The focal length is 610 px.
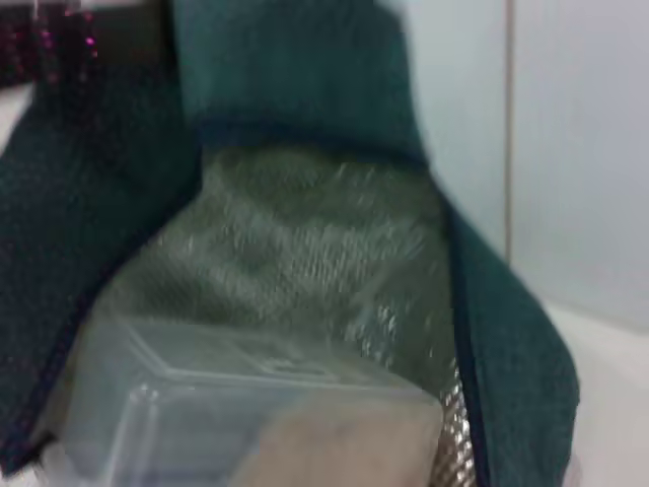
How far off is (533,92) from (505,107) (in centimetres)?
2.0

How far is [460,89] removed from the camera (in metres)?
0.344

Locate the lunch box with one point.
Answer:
[243,405]

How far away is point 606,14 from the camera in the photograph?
0.883ft

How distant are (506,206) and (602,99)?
0.281 feet

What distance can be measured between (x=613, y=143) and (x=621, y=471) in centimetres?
14.7

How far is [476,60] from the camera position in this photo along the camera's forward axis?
32.9 cm

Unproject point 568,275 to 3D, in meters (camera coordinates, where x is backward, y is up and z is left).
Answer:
(-0.343, -0.017, -0.131)

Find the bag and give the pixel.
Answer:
(91,233)

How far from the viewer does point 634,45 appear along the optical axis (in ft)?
0.878

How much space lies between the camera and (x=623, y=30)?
26.8 centimetres

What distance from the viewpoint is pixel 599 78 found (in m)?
0.284

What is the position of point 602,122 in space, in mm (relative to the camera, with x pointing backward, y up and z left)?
(-293, 58, -128)

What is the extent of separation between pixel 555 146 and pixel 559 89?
30 millimetres

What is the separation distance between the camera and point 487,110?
338 mm

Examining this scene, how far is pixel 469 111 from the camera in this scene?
1.138 ft
